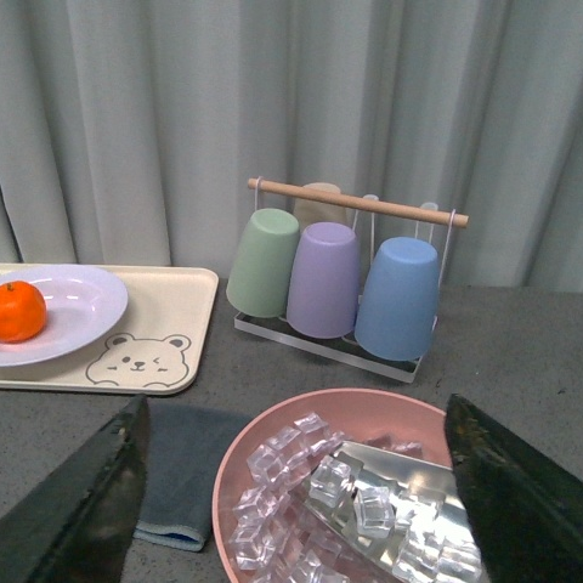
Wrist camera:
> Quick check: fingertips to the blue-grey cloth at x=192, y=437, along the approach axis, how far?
24.6 cm
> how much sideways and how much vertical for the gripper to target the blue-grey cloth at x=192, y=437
left by 6.1 cm; down by 26.7 cm
